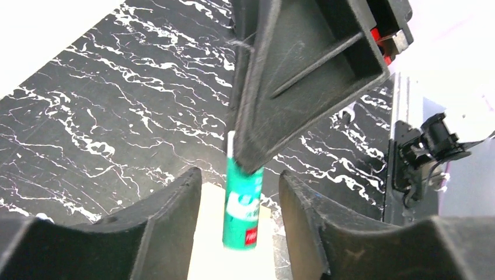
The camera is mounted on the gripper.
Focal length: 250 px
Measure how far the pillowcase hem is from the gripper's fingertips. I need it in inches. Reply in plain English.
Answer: I'd need a view that shows the pillowcase hem, and this one doesn't.
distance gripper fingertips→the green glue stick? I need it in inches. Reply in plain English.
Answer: Distance is 1.2 inches.
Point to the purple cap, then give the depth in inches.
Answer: There isn't a purple cap in this view.
